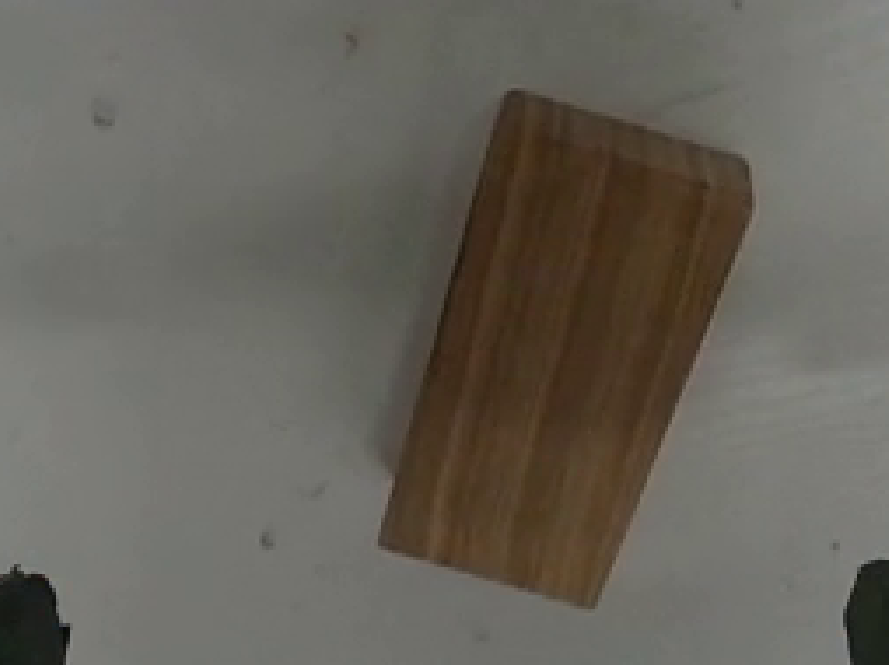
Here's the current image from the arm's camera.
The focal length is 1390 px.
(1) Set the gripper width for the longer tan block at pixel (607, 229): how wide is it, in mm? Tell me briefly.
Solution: Something like 29 mm.
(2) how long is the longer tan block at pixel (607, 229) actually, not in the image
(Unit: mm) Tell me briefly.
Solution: It's about 59 mm long.
